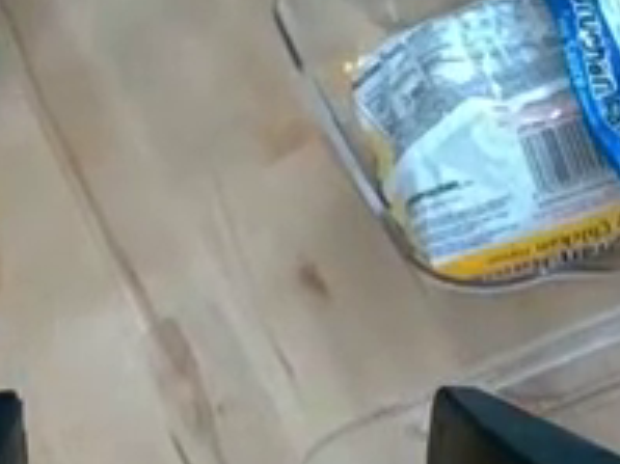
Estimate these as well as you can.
Depth to the spot at pixel (310,459), please. No need to be exact. 39 centimeters from the camera.
Depth to the spot at pixel (434,42), please. No need to be exact. 41 centimeters from the camera.
Depth to the spot at pixel (615,446), please. No need to be exact. 37 centimeters from the camera.
Depth to the spot at pixel (10,456), please. No need to be exact. 9 centimeters from the camera.
Depth to the spot at pixel (42,281), please. No need to be exact. 48 centimeters from the camera.
Depth to the spot at pixel (285,32), please. No need to be exact. 52 centimeters from the camera.
